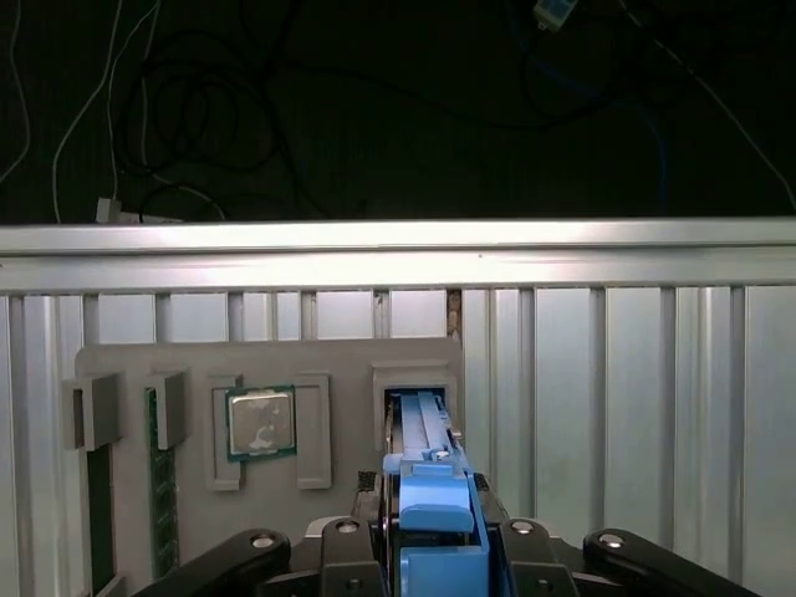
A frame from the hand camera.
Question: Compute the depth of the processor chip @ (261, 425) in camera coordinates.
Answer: 25.4 cm

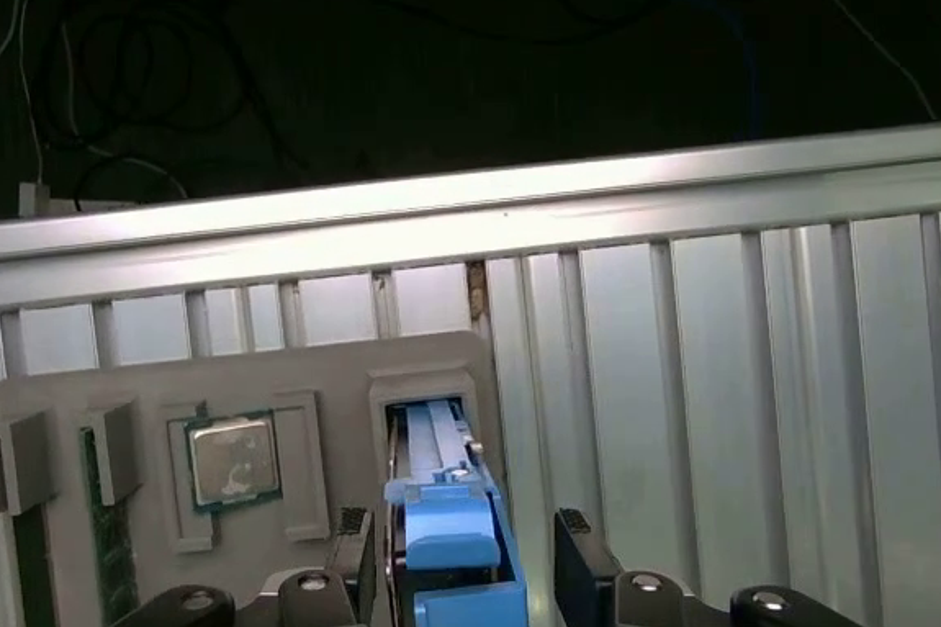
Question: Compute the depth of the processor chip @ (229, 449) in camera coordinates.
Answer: 25.7 cm

